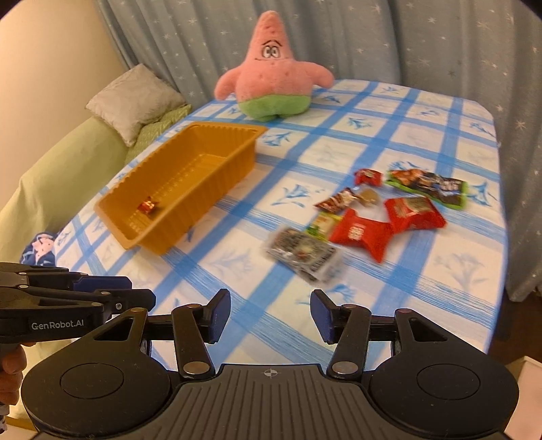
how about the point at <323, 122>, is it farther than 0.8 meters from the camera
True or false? false
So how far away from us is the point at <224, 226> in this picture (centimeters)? 33.9 centimeters
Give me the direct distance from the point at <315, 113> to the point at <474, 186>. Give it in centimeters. 35.1 centimeters
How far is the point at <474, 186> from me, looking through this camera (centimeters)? 25.7 centimeters
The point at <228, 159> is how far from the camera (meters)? 0.330 meters
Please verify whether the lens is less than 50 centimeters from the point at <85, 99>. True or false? false
